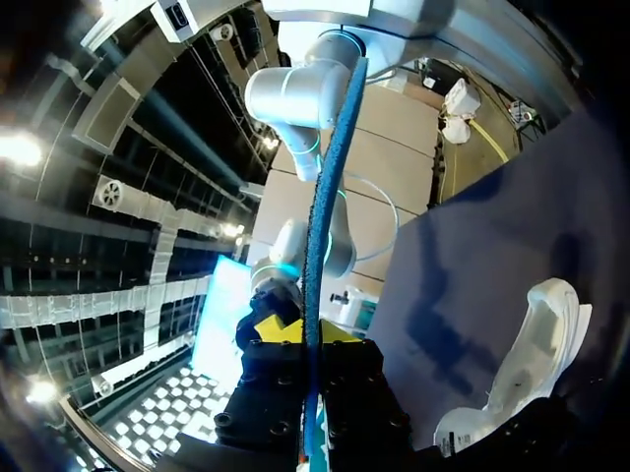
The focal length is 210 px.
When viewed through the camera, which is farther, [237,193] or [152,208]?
[237,193]

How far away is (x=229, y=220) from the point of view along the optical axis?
6800 millimetres

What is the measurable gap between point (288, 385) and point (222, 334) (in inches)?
63.19

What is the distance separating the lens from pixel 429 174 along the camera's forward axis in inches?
83.63

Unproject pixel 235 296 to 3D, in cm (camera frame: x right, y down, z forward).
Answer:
(-57.1, 41.1, 143.1)

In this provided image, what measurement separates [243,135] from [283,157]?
4633 mm

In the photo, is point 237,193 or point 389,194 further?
point 237,193

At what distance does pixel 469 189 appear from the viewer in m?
0.43

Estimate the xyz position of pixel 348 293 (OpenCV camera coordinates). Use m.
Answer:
(0.346, 0.506, 1.940)

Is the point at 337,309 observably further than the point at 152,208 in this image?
No

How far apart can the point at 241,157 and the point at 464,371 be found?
7013 mm

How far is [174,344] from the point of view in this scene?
16.713 ft

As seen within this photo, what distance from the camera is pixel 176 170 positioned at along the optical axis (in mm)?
4039

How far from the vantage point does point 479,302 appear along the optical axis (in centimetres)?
29.6

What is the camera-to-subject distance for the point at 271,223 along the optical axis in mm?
2201

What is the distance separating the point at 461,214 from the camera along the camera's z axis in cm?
45.3

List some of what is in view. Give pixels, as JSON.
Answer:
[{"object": "shoe", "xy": [533, 366]}, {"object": "insole", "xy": [320, 217]}]

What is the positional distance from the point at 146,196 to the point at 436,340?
191.37 inches
